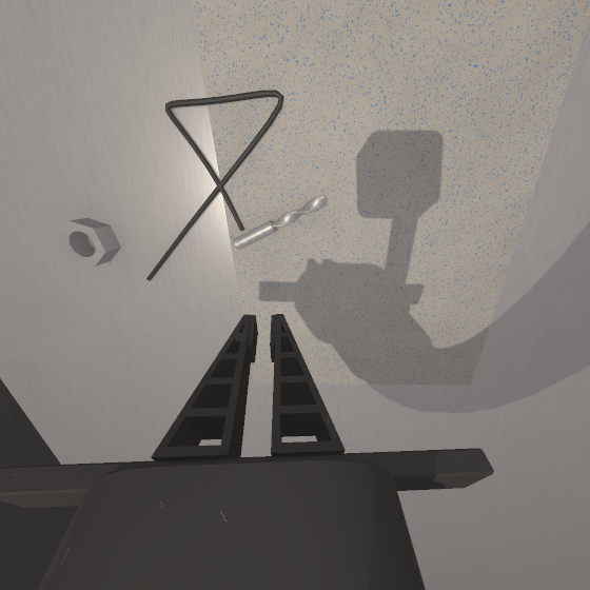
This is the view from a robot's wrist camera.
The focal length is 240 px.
Is the gap between the fingertips and the nut at (82, 243) smaller than 55 centimetres?
Answer: yes
What's the sideways correction so the jaws line up with the drill bit at (279, 222), in centimetres? Leave out the unit. Count right as positive.
Answer: 0.5
How far away from the fingertips is the spot at (255, 166), in centimetres? Leave out the unit.
Answer: 15.6
